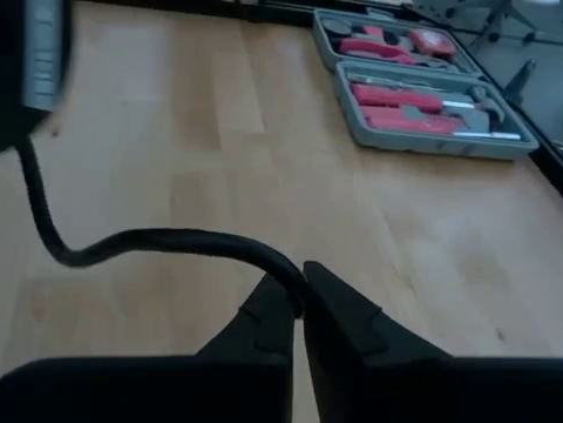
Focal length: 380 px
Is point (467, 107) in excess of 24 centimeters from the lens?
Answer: yes
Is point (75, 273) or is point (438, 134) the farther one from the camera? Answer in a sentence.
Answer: The more distant is point (438, 134).
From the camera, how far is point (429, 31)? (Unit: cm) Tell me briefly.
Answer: 53.5 centimeters, roughly.
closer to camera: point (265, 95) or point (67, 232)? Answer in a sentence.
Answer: Point (67, 232) is closer.
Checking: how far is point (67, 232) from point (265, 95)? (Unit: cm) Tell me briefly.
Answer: Somewhere around 23.5 centimeters.
